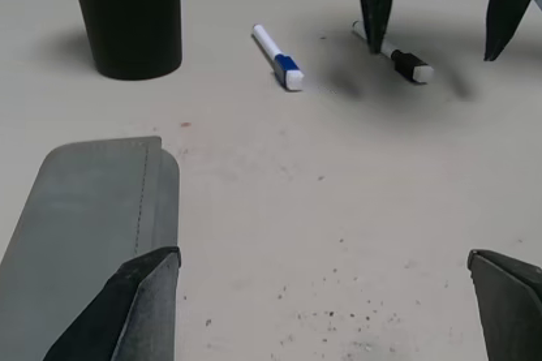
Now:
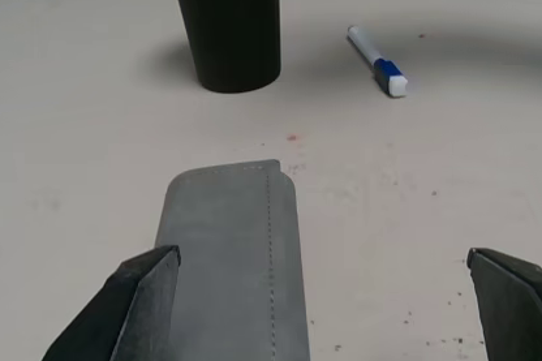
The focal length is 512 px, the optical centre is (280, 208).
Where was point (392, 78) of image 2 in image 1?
[289, 72]
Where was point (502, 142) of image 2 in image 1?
[389, 135]
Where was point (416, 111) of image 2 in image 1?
[311, 104]
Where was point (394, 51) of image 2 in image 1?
[293, 48]
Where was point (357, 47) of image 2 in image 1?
[260, 44]
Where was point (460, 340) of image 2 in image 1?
[333, 315]
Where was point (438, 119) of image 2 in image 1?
[331, 112]
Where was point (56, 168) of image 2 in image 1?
out of view
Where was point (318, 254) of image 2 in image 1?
[199, 234]
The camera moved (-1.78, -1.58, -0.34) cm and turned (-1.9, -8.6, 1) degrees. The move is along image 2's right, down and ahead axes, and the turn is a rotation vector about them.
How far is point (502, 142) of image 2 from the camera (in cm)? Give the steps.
Same point in image 1: (389, 135)
Lens distortion: small
Corrected for the turn = (389, 135) rotated by (1.9, 8.6, -1) degrees = (472, 111)
Parallax in y = 111 - 142 = -31 px
Pixels from centre = 111 - 208 = -97 px
Depth = (focal length · move down - pixels from centre · move ahead) / parallax = (512 · (-1.58) - (-97) · (-0.34)) / (-31) = (-808.96 - 32.98) / (-31) = -841.94 / (-31) = 27.2 cm
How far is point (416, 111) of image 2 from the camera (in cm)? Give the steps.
Same point in image 1: (311, 104)
Lens distortion: small
Corrected for the turn = (311, 104) rotated by (1.9, 8.6, -1) degrees = (388, 83)
Parallax in x = 388 - 416 = -28 px
Pixels from centre = 388 - 280 = 108 px
Depth = (focal length · move right - pixels from centre · move ahead) / parallax = (512 · (-1.78) - 108 · (-0.34)) / (-28) = (-911.36 - (-36.72)) / (-28) = -874.64 / (-28) = 31.2 cm
